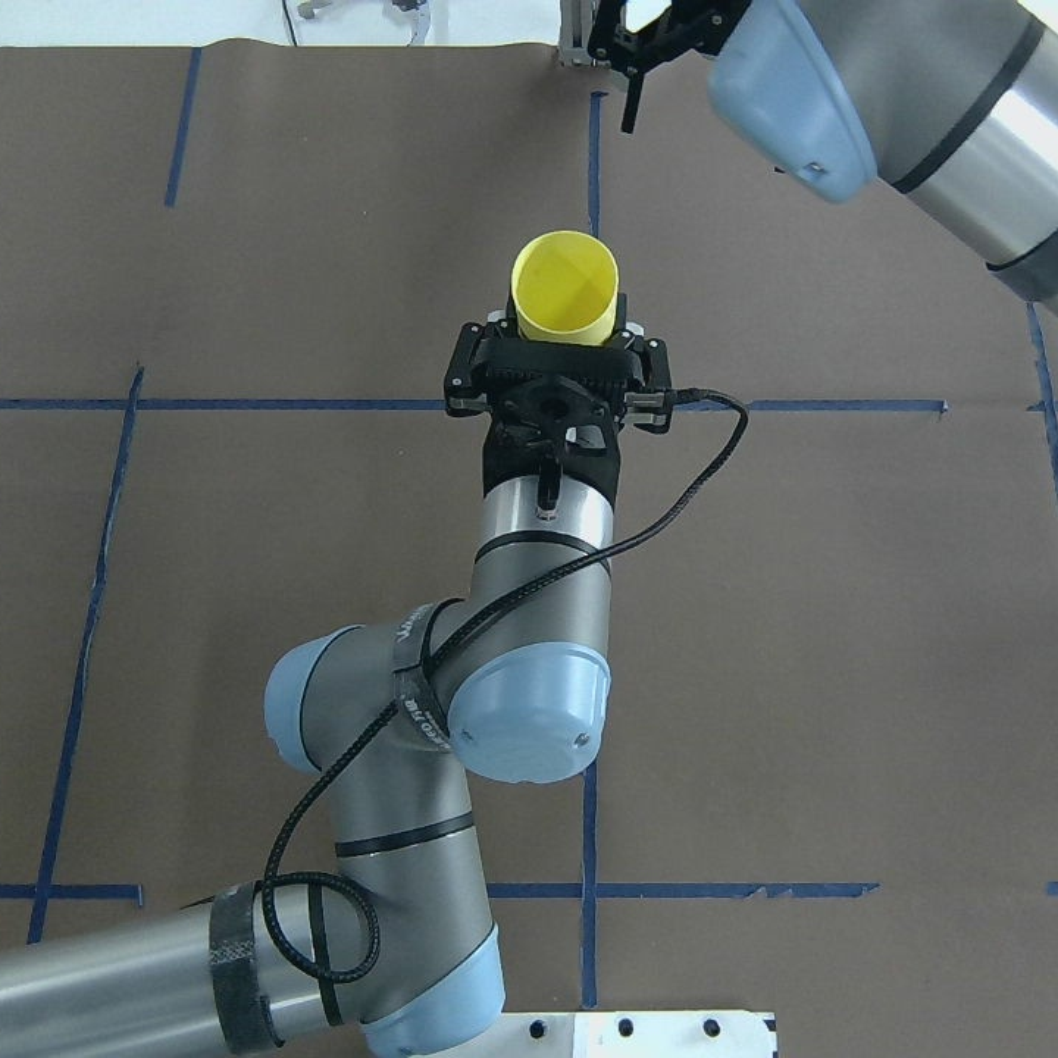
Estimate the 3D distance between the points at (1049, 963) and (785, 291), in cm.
58.8
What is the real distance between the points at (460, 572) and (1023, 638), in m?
0.459
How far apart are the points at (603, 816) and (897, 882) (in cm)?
22.3
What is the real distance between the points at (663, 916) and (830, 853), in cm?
13.3
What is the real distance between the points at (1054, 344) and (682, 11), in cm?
54.9
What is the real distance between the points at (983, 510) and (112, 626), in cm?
72.0
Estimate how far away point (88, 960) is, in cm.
49.7
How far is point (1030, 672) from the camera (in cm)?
81.9
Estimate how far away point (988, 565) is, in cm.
85.2
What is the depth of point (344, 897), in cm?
52.5
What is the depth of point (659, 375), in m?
0.644
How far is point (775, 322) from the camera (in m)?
0.929
